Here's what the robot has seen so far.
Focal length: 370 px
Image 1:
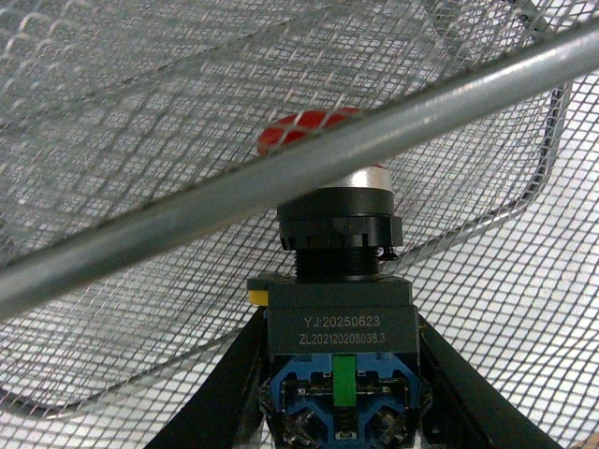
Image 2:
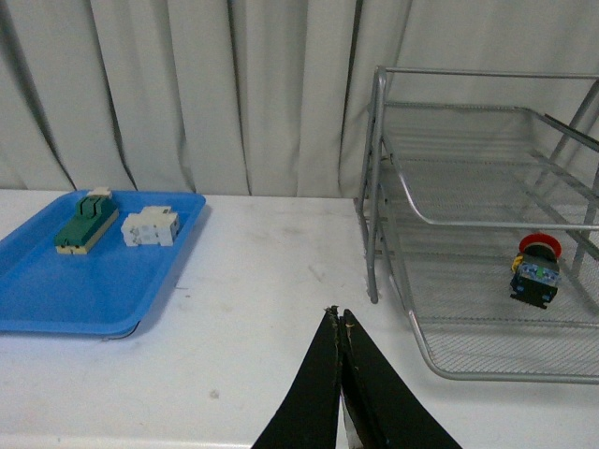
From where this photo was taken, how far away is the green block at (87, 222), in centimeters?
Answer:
58.8 cm
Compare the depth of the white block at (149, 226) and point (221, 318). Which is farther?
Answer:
the white block at (149, 226)
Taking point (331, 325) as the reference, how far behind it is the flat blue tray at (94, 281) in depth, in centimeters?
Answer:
42.0 cm
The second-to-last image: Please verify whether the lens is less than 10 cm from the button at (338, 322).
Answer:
yes
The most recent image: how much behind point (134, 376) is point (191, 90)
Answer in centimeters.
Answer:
21.0 cm
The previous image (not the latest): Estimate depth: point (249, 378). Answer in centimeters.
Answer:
7.2 cm
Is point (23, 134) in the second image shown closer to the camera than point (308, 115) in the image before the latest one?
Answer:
no
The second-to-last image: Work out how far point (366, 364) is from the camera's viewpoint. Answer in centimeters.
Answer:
7.6 cm
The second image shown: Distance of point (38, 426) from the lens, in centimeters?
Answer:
33.8 cm
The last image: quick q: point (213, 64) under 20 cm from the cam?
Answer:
no
